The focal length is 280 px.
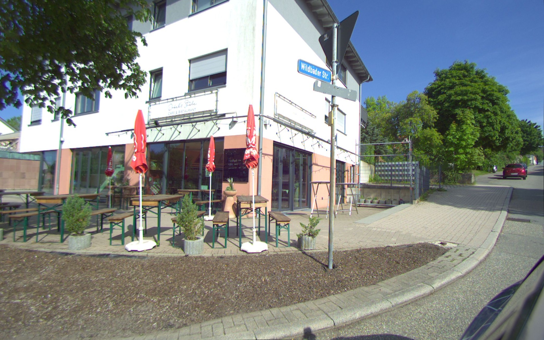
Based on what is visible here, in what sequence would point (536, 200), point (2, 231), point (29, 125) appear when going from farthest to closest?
point (29, 125) > point (536, 200) > point (2, 231)

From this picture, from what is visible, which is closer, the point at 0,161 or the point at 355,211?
the point at 355,211

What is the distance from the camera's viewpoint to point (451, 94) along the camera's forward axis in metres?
26.7

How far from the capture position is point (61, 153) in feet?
49.5

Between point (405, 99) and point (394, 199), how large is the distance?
1668 centimetres

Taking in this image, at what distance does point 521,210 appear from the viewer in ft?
29.2

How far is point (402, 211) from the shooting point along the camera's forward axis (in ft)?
28.6

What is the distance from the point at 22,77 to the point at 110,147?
23.3ft

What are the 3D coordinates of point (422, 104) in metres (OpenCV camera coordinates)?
(13.20, -5.17, 24.18)

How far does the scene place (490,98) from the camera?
2872cm

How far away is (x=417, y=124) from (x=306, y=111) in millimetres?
16163

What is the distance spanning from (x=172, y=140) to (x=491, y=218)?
10.4 metres

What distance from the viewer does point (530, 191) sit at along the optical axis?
14574mm

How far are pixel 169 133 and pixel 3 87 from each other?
18.3ft

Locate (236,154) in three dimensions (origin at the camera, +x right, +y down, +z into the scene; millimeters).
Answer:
(-990, -367, 8748)

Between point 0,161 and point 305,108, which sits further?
point 0,161

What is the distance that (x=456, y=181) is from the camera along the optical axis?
20.4m

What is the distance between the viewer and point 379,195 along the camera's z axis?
14.4 metres

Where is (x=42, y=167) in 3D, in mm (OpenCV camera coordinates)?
(-13320, 13, 16568)

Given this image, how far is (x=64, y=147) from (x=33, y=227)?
10.6 m

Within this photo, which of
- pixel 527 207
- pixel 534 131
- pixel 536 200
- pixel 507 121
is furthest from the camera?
pixel 534 131

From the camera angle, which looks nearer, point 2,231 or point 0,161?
point 2,231

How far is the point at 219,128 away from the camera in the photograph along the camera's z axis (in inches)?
365
